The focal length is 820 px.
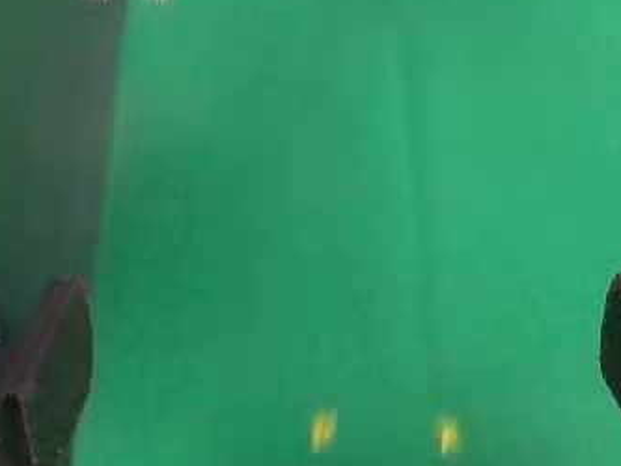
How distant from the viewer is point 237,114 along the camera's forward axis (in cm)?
46.3

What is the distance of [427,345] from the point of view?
1.351 feet

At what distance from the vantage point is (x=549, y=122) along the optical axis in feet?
1.477

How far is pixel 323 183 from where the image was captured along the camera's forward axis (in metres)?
0.445

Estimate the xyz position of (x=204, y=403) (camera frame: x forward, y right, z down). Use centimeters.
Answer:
(41.4, -5.4, 8.8)

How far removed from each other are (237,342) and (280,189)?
0.285 ft

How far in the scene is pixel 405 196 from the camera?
0.436 metres

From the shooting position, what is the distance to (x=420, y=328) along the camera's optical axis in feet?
1.360

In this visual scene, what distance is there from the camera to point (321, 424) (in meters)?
0.407

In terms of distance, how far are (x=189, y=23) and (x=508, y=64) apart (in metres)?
0.187

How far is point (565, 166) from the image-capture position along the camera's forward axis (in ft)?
1.450

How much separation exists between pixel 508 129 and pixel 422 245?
8.3 cm

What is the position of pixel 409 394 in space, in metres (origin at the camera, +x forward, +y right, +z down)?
(0.406, 0.049, 0.081)

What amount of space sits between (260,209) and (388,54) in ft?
0.384

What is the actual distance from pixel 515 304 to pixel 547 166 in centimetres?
8.1

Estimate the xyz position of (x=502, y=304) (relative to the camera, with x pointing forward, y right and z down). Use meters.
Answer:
(0.416, 0.098, 0.037)

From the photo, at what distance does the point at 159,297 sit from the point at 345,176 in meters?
0.120

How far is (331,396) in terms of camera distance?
1.345 feet
